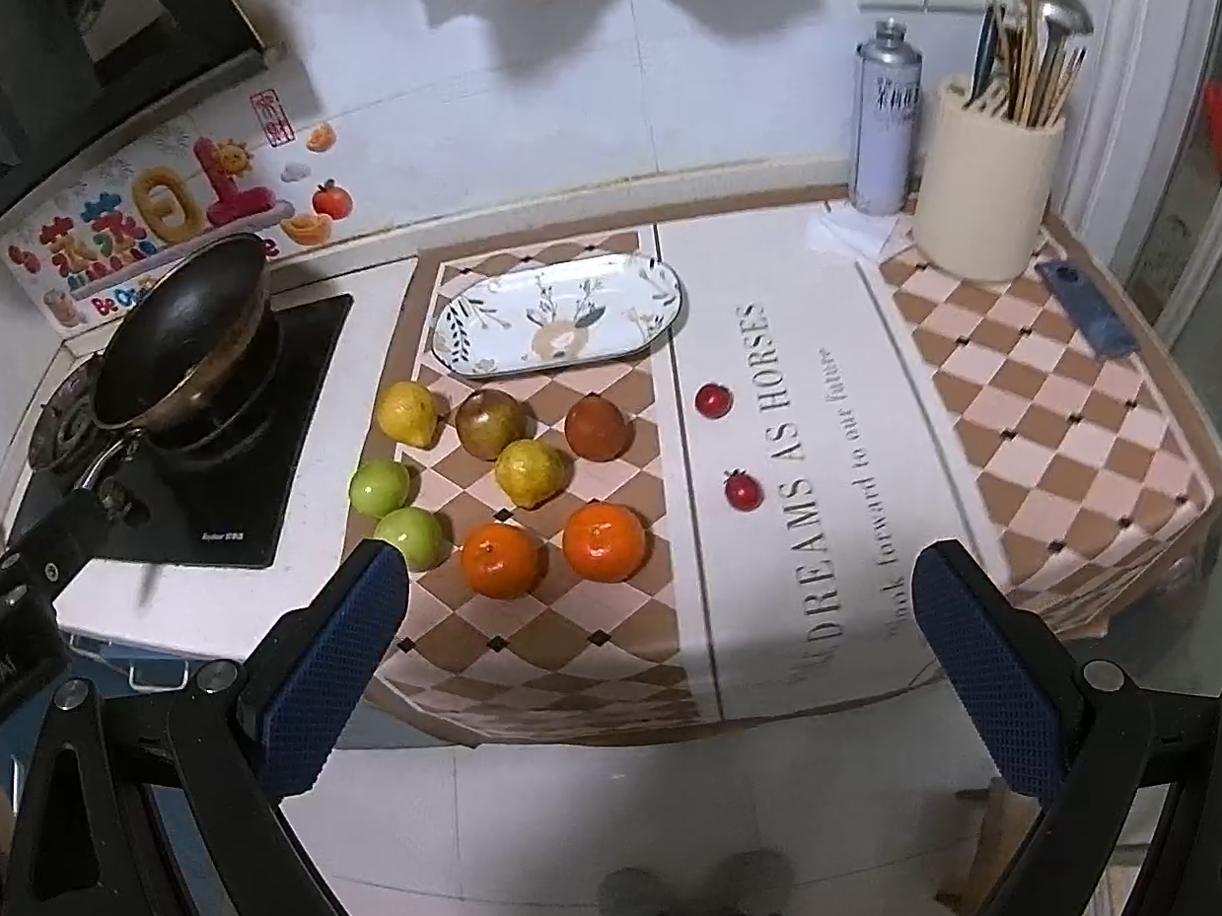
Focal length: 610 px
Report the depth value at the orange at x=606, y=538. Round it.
18 inches

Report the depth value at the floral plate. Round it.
26 inches

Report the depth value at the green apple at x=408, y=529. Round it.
19 inches

